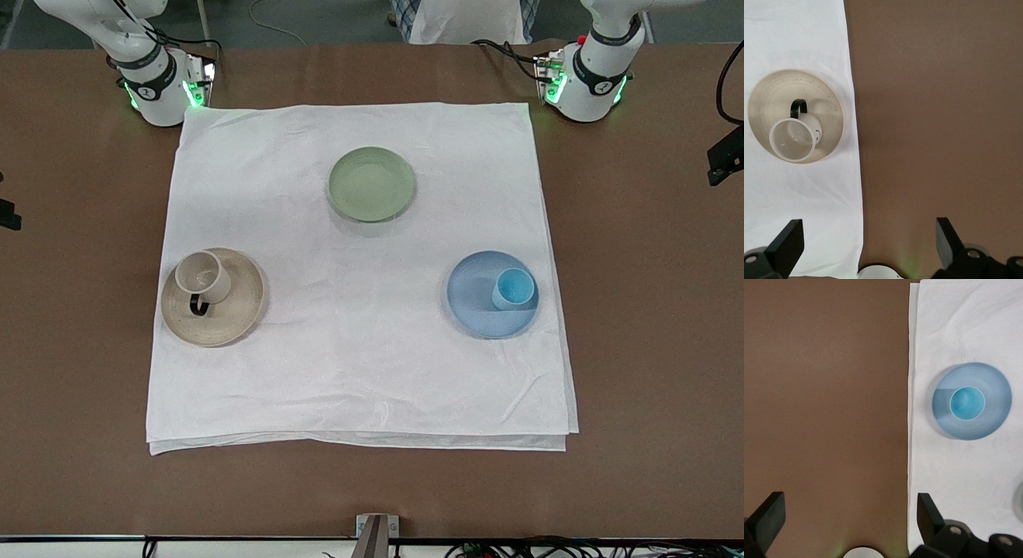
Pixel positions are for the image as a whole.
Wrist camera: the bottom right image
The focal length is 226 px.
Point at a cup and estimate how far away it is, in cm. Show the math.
Position in the image: (967, 402)
Opposite edges: (949, 403), (984, 403)
Size in the image = 984 - 949 = 35 px
True size ≈ 8.7 cm
Distance from the camera = focal length * true size / size in the image = 226 * 8.7 / 35 = 56.2 cm
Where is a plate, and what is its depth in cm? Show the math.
Position in the image: (995, 389)
Opposite edges: (932, 401), (1011, 401)
Size in the image = 1011 - 932 = 79 px
True size ≈ 19.5 cm
Distance from the camera = focal length * true size / size in the image = 226 * 19.5 / 79 = 55.8 cm
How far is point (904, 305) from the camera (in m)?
0.55
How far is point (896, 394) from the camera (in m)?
0.59
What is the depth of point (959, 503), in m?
0.64
